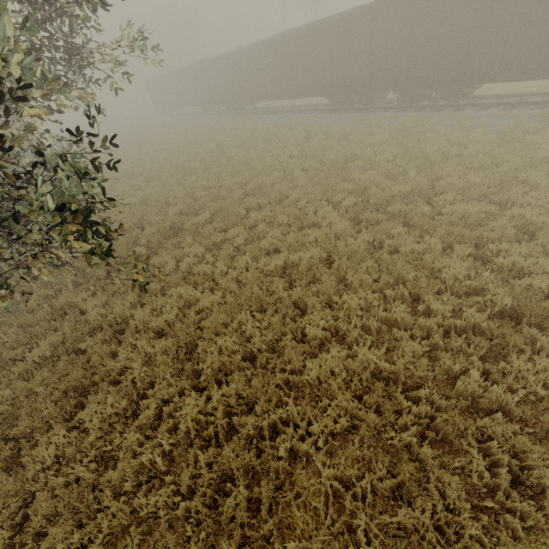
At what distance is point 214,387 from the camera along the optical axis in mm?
4609

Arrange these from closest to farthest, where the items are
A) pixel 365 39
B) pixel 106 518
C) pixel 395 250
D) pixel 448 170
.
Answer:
pixel 106 518, pixel 395 250, pixel 448 170, pixel 365 39

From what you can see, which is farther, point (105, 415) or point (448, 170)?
point (448, 170)

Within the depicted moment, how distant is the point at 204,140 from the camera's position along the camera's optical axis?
72.1 feet

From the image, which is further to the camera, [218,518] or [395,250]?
[395,250]

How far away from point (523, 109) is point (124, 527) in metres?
18.4

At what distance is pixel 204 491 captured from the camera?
376cm

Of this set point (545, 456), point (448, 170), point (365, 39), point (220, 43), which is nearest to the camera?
point (545, 456)

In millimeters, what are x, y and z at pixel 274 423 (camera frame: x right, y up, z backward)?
(7, -2372, -4375)

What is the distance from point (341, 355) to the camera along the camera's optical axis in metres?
4.82

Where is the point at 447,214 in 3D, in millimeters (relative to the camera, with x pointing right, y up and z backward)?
(4745, 1660, -7535)

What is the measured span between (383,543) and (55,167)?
6.55m

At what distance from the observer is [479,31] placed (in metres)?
11.2

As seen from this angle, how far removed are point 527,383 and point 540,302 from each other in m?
1.47

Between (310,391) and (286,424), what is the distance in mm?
665

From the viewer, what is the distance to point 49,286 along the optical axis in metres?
8.80

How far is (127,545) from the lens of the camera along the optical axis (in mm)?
3486

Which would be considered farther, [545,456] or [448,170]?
[448,170]

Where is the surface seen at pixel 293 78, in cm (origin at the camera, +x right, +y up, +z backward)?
(137, 1387, -1942)

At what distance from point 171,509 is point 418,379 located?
13.1 feet

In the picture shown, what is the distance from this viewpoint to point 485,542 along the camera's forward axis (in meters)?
2.93

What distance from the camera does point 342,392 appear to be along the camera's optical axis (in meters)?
4.38

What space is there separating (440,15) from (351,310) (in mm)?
14688
